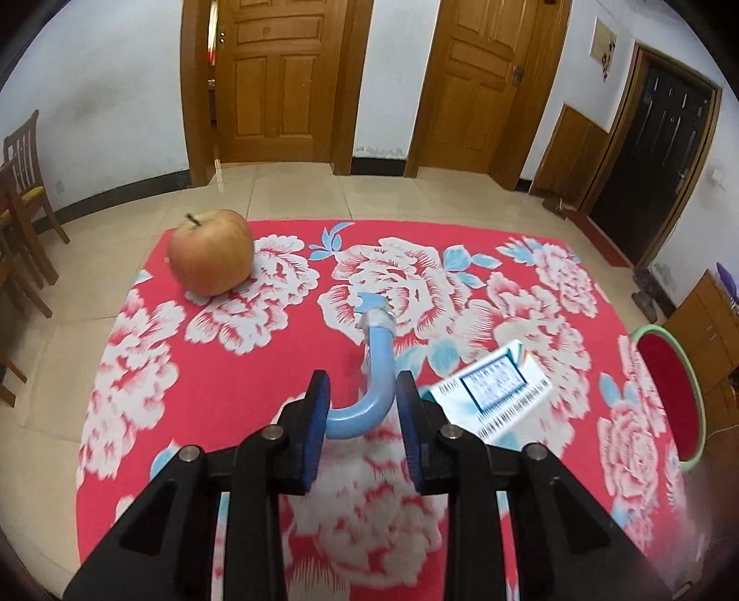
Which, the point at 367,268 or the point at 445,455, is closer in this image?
the point at 445,455

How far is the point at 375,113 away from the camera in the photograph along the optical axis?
1.35 metres

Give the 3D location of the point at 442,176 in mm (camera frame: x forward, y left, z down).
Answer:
(1849, -553, -938)

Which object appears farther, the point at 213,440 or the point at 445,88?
the point at 445,88

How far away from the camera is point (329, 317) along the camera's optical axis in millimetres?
209

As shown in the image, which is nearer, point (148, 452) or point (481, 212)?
point (148, 452)

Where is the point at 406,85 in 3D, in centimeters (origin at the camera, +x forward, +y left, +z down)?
(123.1, -22.5, -123.7)

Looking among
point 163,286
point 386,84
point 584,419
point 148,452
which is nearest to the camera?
point 148,452

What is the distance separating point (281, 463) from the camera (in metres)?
0.07

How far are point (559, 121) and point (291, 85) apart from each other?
193.4 cm

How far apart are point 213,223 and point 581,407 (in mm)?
323

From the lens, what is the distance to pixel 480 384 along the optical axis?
163 mm

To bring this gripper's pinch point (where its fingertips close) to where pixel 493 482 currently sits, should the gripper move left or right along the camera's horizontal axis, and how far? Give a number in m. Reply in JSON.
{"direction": "right", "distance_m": 0.032}

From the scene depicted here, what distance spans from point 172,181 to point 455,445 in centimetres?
190.8

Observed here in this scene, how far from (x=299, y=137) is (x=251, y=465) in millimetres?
1914

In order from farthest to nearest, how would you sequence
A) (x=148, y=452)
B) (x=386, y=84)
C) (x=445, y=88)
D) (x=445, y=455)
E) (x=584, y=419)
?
(x=445, y=88), (x=386, y=84), (x=584, y=419), (x=148, y=452), (x=445, y=455)

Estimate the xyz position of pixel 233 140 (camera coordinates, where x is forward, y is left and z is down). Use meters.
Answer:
(1.506, 0.886, -1.101)

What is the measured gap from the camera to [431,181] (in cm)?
174.1

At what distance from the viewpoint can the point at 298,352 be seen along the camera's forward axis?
18.6 cm

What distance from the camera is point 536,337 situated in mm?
222

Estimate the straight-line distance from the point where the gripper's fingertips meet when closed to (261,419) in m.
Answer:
0.07

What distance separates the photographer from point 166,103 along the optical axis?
93.7cm

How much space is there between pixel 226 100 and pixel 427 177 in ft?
4.80

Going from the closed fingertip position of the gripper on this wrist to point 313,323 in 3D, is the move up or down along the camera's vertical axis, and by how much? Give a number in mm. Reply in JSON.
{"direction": "up", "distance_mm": 22}

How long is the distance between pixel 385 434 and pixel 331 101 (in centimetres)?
180.9

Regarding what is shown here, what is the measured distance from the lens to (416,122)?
1.44m

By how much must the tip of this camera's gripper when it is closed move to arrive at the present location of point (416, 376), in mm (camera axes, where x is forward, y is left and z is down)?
(55, -34, 12)
